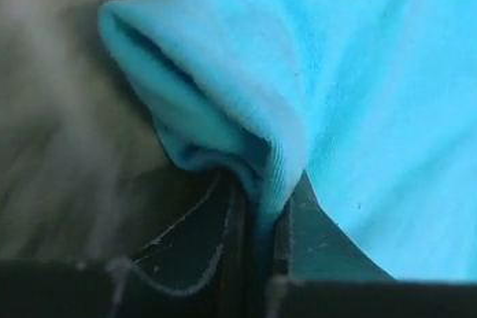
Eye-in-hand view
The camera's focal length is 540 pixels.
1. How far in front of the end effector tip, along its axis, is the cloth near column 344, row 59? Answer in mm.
The cloth near column 344, row 59: 38 mm.
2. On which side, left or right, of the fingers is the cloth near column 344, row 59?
I'd say right.
